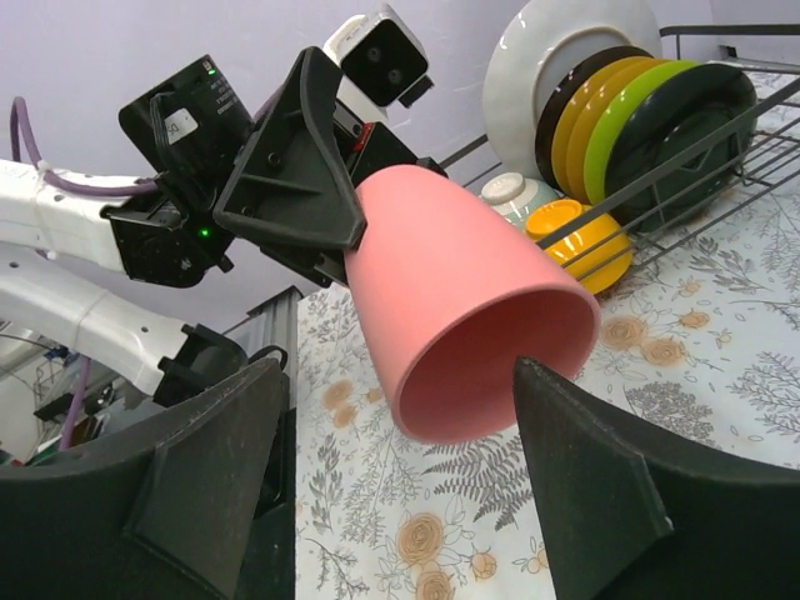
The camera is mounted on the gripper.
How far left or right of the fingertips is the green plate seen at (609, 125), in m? 0.181 m right
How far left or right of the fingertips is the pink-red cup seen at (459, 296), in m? 0.018 m right
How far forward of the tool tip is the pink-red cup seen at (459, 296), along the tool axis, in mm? 12 mm
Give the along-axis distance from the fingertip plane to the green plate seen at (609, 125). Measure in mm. 312 mm
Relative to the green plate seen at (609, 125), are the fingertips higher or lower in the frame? lower
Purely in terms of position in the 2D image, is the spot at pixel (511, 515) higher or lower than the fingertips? lower
